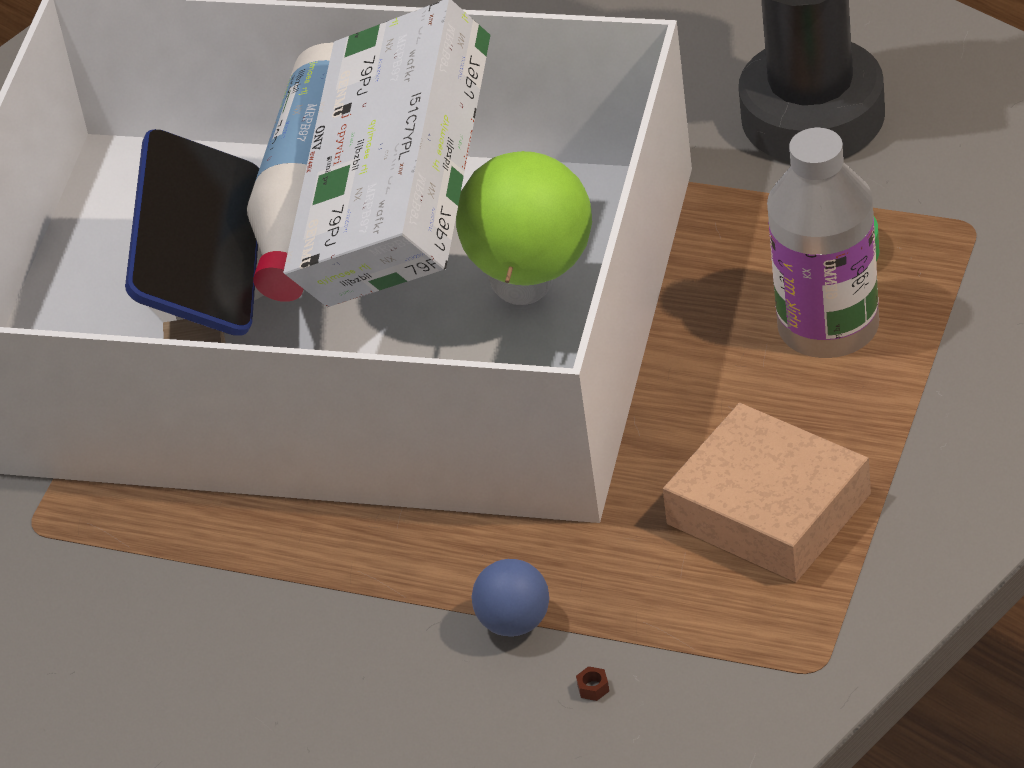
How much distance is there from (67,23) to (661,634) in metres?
0.58

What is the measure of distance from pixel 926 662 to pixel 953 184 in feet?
1.25

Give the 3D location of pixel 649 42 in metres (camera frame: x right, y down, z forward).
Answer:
(0.083, -0.206, 2.206)

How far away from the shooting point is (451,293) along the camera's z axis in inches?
87.40

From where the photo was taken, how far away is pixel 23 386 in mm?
2097

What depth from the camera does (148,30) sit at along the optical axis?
228.6 centimetres

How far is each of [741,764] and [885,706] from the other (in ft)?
0.29

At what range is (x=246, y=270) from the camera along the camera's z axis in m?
2.15

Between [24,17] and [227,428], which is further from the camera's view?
[24,17]

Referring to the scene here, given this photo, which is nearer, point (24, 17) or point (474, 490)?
point (474, 490)

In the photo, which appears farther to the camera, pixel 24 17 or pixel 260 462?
pixel 24 17

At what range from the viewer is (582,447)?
203.5cm

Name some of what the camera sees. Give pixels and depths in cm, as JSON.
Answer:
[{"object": "box", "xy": [388, 154], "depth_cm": 209.0}, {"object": "nut", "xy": [591, 677], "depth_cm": 199.4}]

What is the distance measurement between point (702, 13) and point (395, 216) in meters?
0.41

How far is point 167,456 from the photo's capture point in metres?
2.12

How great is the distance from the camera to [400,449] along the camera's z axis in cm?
206.8

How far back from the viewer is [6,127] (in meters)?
2.22

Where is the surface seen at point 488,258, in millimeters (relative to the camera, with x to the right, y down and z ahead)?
(-14, -73, 2125)
